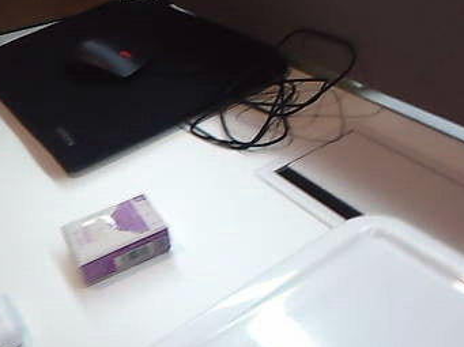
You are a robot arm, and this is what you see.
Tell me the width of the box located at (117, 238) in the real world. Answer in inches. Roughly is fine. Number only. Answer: 3
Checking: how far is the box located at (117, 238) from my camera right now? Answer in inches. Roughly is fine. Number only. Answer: 19
